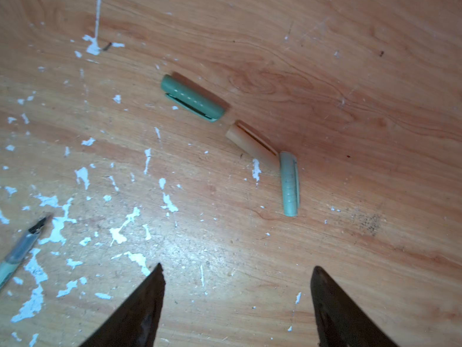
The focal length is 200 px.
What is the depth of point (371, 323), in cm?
6.3
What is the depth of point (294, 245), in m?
0.207
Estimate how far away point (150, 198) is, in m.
0.189
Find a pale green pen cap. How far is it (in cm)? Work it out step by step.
Location: (289, 161)
Opposite edges: (287, 152), (293, 216)
Size in the image = √((293 - 287)² + (216 - 152)²) = 64 px
Real size ≈ 5.9 cm
Distance = focal length · real size / size in the image = 200 · 5.9 / 64 = 18.4 cm
